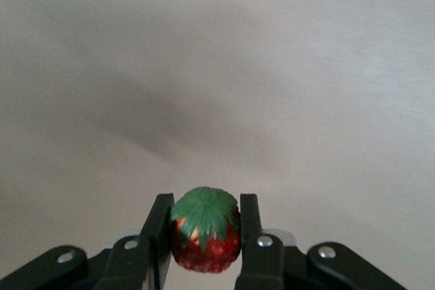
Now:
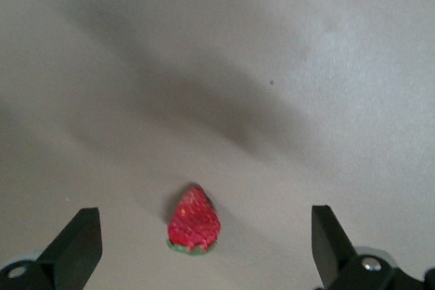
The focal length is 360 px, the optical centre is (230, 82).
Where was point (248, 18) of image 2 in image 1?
out of view
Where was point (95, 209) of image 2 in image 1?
on the gripper
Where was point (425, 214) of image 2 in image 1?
out of view
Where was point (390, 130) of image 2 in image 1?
out of view
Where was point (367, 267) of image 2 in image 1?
on the gripper
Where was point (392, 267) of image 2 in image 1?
on the gripper
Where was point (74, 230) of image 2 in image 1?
on the gripper
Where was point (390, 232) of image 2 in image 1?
out of view
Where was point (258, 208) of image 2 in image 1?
out of view
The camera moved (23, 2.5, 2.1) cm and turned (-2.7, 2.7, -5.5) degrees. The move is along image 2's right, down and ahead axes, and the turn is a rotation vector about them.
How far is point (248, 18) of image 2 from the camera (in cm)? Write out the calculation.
Match in image 1: out of view, so can't triangulate
Estimated depth ≈ 20.4 cm
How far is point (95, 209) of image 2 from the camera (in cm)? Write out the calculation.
Match in image 1: it moves with the camera, so can't triangulate
Estimated depth ≈ 14.6 cm
